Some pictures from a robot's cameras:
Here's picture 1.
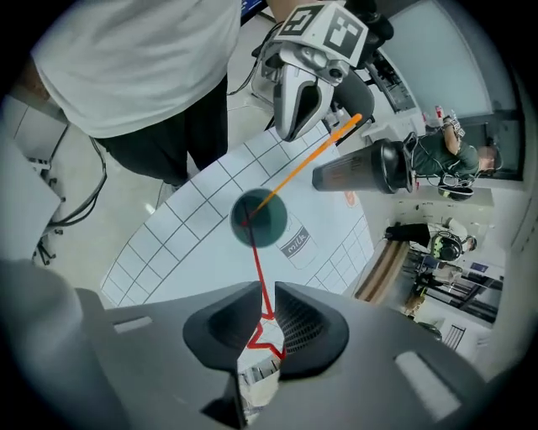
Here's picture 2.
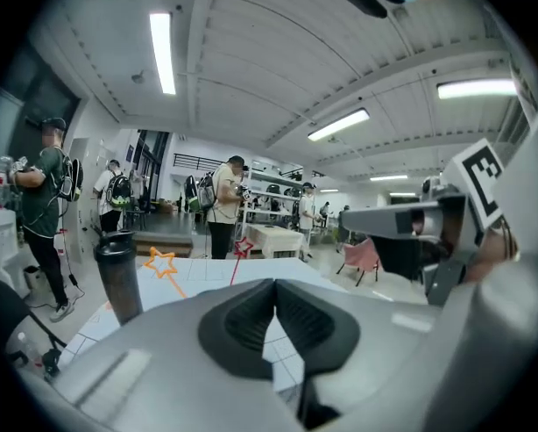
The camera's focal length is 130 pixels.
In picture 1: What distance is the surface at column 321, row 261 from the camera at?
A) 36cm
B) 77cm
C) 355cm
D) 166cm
A)
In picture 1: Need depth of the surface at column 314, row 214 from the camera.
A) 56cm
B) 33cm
B)
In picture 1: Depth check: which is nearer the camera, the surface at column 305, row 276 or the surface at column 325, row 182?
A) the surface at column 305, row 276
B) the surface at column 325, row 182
B)
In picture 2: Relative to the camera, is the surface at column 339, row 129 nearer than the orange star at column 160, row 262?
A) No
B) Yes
A)
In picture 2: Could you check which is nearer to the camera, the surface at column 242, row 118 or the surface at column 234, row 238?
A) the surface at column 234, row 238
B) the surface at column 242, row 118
B)
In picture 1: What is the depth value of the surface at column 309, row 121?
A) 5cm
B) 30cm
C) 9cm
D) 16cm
D)
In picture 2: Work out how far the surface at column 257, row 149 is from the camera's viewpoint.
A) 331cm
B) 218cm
A)
